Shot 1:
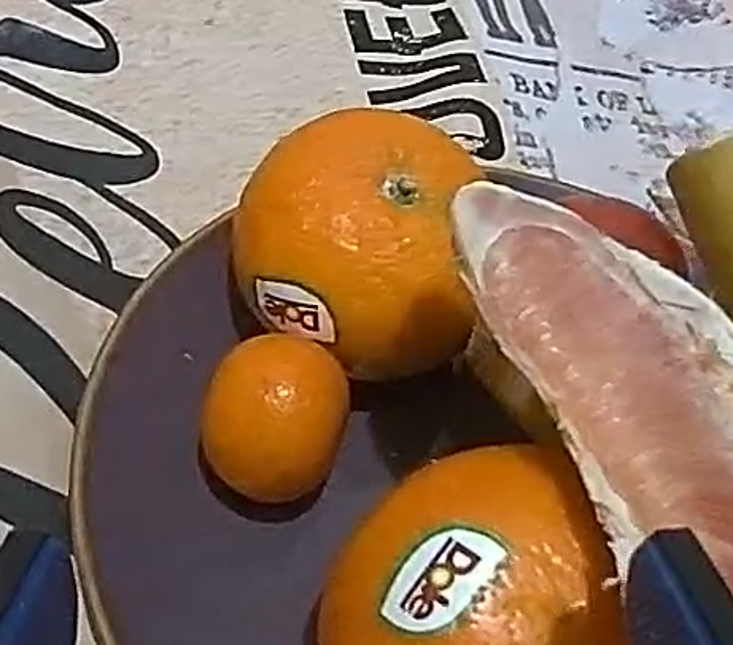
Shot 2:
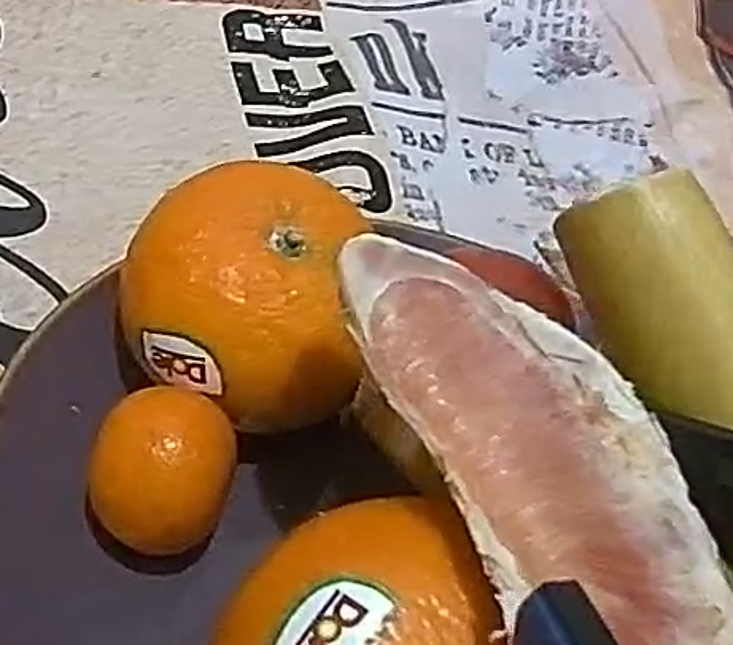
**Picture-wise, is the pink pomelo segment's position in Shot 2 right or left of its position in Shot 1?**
left

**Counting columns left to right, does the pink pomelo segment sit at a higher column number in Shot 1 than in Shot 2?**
yes

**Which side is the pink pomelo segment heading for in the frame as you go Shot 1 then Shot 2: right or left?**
left

